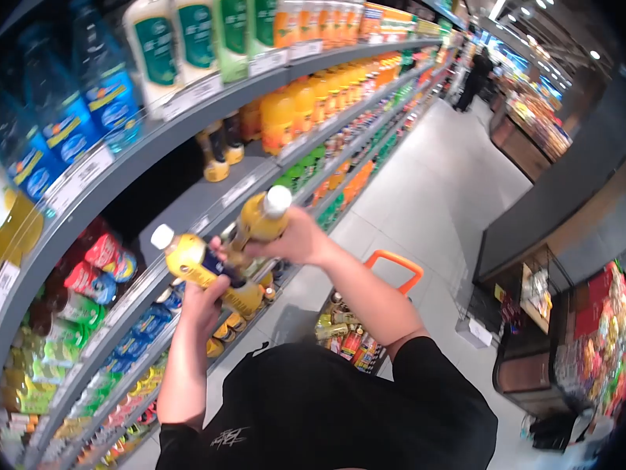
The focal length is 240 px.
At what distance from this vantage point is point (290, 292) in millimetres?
1619

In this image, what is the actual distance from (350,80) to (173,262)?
2.457ft

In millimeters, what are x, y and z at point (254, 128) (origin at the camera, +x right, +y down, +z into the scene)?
(-160, -297, 610)

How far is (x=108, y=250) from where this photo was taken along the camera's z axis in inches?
11.01

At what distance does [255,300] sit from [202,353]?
14.0cm

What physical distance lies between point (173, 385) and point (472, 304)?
2297mm

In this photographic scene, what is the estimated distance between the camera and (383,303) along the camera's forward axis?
38.8 cm

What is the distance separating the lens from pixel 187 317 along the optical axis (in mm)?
331

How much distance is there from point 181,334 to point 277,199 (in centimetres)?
27.5

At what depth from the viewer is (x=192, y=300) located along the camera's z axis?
331 millimetres

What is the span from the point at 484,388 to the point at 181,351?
8.517 ft

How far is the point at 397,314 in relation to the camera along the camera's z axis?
395mm

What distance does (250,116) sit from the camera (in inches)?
22.79

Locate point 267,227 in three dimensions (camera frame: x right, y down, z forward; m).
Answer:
(-0.059, -0.010, 0.305)

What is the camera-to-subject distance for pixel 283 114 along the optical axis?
515 millimetres

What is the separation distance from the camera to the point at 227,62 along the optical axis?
27.8 centimetres

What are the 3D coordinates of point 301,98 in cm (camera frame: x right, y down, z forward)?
(-2.5, -34.5, 53.4)

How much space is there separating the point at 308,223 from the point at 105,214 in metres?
0.38
